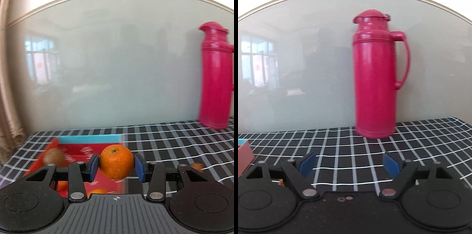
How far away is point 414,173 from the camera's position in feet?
0.247

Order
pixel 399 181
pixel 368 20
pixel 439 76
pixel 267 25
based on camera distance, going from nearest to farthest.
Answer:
1. pixel 399 181
2. pixel 368 20
3. pixel 267 25
4. pixel 439 76

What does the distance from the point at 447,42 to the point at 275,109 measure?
0.779 metres

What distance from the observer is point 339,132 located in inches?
17.00

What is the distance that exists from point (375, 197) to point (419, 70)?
514mm

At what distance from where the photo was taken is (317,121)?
1.586 feet

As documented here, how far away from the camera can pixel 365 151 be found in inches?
12.82

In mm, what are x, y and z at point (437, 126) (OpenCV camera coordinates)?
(310, 32, 435)

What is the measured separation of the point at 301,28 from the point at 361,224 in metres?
0.525

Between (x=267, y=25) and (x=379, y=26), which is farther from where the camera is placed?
(x=267, y=25)

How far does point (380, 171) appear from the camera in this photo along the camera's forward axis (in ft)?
0.835

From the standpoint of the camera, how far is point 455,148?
29.2 centimetres

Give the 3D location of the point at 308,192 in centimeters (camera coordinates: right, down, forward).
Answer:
(-2.2, 3.6, 5.3)

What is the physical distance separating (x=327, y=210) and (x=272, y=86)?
0.511 metres

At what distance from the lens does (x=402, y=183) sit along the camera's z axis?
6.2 centimetres

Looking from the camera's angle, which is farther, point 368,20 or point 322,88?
point 322,88

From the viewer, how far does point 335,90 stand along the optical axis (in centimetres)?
45.5

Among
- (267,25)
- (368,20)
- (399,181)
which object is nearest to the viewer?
(399,181)

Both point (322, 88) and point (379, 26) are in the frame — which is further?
point (322, 88)

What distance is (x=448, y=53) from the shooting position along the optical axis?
1.421 feet

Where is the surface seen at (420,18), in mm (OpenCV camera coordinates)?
(270, -400, 382)

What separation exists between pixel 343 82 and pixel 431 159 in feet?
1.179

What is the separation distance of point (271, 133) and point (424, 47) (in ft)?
2.224
